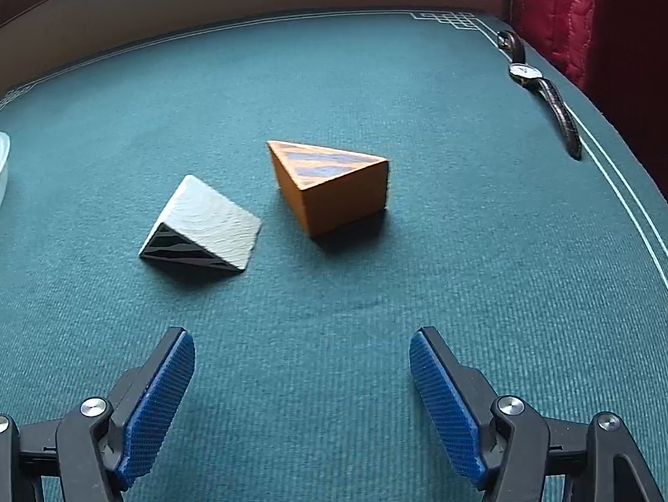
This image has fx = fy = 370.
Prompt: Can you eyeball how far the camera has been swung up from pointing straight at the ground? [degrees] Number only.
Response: 37

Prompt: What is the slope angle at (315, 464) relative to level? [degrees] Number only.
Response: 0

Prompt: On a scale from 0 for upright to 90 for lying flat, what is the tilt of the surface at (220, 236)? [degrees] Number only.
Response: 46

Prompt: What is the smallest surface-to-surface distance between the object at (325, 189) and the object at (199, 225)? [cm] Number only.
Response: 1.6

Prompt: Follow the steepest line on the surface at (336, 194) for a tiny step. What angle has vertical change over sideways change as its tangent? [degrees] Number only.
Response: 87

